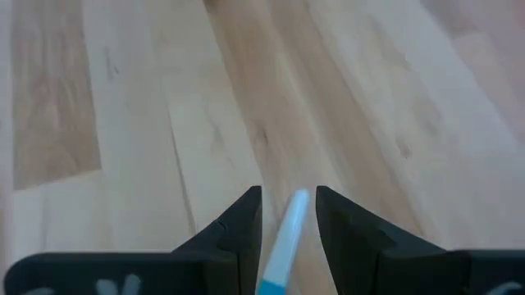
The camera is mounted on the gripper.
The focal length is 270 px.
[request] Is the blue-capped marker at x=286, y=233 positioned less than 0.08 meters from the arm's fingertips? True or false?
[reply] true
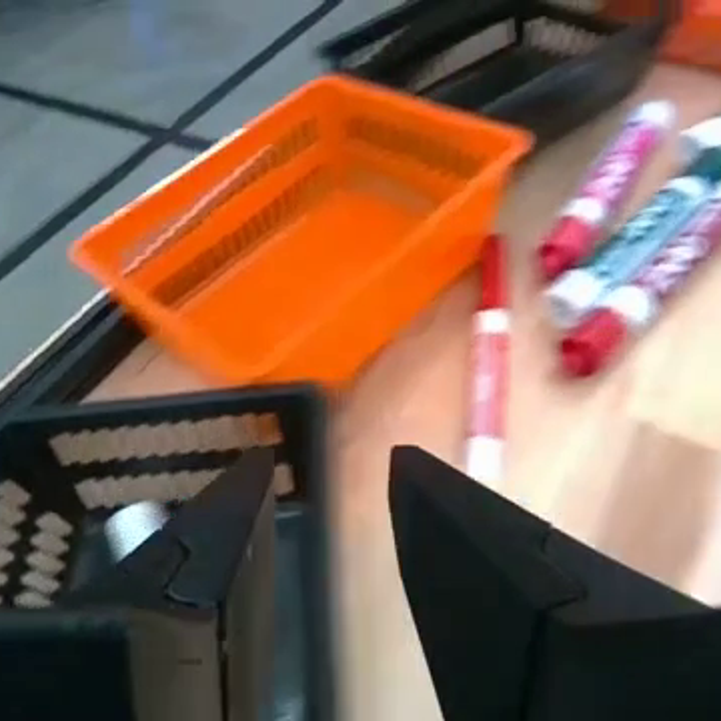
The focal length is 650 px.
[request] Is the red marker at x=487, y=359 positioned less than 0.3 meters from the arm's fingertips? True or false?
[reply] true
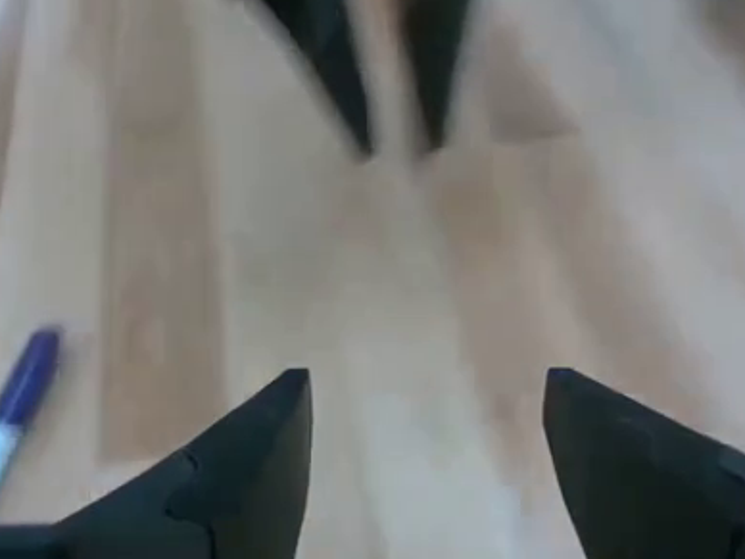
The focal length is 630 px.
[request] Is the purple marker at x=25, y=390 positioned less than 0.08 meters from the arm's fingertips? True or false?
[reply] false
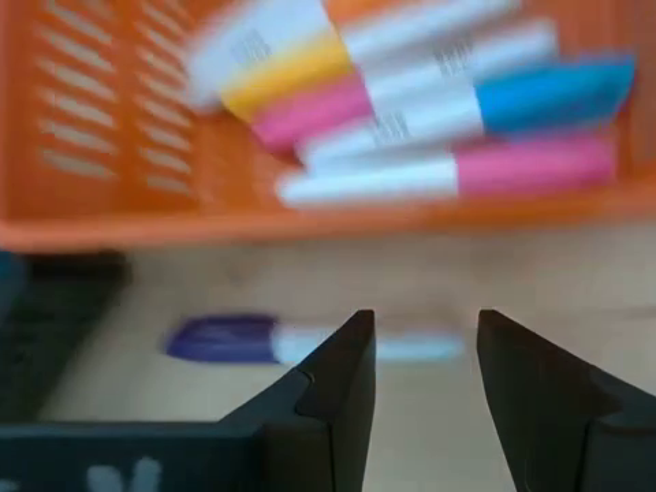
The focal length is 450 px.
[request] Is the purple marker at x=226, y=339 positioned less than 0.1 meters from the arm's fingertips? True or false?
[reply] true
